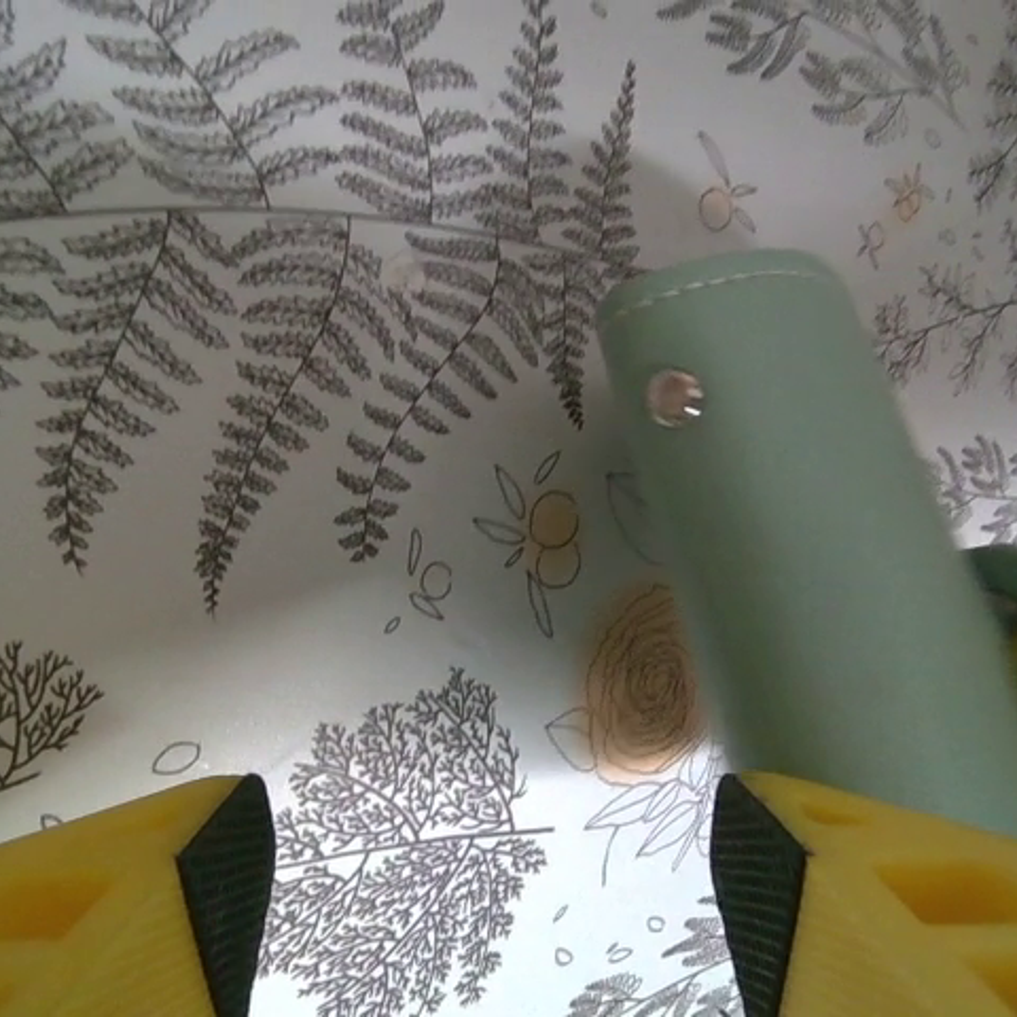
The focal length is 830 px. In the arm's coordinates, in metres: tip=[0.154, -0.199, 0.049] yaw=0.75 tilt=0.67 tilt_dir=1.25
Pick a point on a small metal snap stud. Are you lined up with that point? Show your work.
Small metal snap stud: at (672, 395)
Where the gripper would land if lowered vertically: (346, 708)
Gap right in the image ≈ 0.035 m
Gap up in the image ≈ 0.047 m
Image right, in the arm's axes = (cos(yaw), sin(yaw)) = (cos(0.75), sin(0.75)) = (0.732, 0.682)
Image up, in the arm's axes = (-sin(yaw), cos(yaw)) = (-0.682, 0.732)
Move = gap right · image right + gap up · image up = 0.035 · (0.732, 0.682) + 0.047 · (-0.682, 0.732) = (-0.006, 0.058) m
Target = tip + move = (0.154, -0.199) + (-0.006, 0.058) = (0.148, -0.141) m
Distance to move = √((-0.006)² + 0.058²) = 0.058 m
Lined up (within 0.02 m)? 0.058 ≥ 0.02, so no
